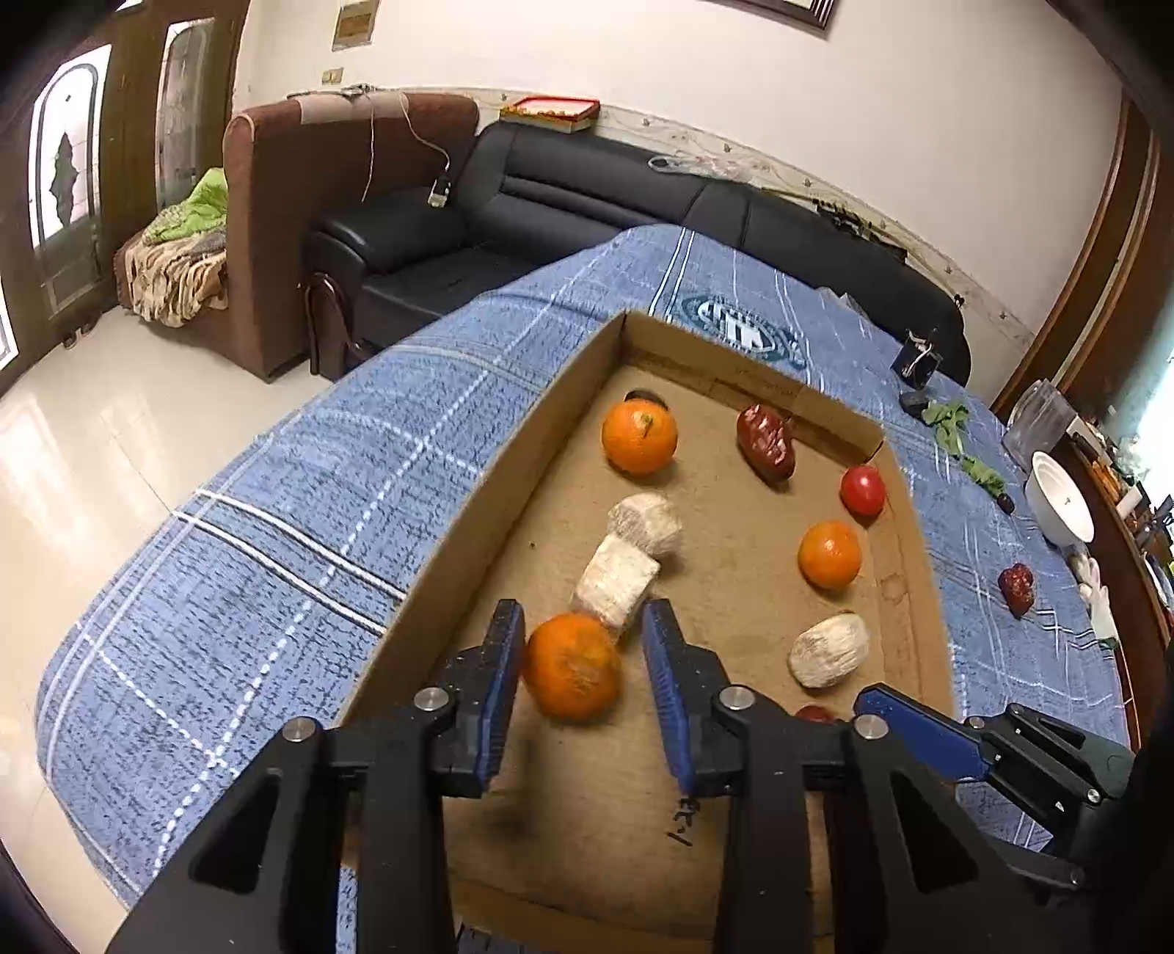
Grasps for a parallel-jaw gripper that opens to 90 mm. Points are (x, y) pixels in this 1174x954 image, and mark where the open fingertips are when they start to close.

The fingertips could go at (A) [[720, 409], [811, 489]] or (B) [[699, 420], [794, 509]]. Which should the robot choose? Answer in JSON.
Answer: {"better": "A", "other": "slips"}

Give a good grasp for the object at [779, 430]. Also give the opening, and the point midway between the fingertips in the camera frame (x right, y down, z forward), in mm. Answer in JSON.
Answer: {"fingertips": [[733, 408], [791, 501]], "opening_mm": 75, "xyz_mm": [102, -24, 248]}

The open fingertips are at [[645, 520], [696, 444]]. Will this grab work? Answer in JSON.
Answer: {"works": false, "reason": "slips"}

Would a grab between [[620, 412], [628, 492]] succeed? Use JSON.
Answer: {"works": true}

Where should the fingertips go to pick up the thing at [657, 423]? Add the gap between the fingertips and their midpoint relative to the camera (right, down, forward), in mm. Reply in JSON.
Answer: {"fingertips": [[583, 465], [685, 448]], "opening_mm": 60, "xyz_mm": [25, -18, 213]}

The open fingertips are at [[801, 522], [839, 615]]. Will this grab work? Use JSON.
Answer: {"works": true}

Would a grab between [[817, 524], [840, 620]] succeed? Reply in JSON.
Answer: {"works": true}

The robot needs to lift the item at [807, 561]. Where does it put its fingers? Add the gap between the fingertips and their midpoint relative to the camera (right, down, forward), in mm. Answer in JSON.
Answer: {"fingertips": [[785, 525], [853, 608]], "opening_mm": 56, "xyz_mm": [116, 36, 199]}

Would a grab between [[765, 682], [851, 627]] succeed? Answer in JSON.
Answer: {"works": true}

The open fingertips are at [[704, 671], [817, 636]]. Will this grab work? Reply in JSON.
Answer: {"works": false, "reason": "finger_hits_object"}

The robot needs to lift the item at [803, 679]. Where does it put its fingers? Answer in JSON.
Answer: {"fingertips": [[794, 613], [841, 706]]}

